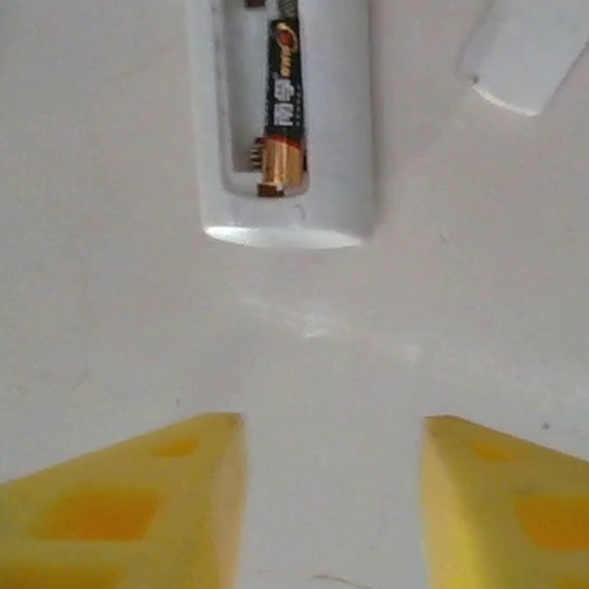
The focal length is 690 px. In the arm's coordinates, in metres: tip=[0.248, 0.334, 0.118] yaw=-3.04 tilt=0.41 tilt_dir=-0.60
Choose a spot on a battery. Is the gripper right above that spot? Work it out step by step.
Battery: pixel (283, 136)
Spot straight below the gripper: (450, 252)
Gap right in the image ≈ -0.040 m
Gap up in the image ≈ 0.032 m
Image right, in the arm's axes = (cos(yaw), sin(yaw)) = (cos(-3.04), sin(-3.04)) = (-0.995, -0.101)
Image up, in the arm's axes = (-sin(yaw), cos(yaw)) = (0.101, -0.995)
Move = gap right × image right + gap up × image up = -0.040 × (-0.995, -0.101) + 0.032 × (0.101, -0.995) = (0.043, -0.028) m
New position = tip + move = (0.248, 0.334) + (0.043, -0.028) = (0.291, 0.306) m
Distance to move = √(0.043² + (-0.028)²) = 0.051 m
Lined up (within 0.02 m)? 0.051 ≥ 0.02, so no
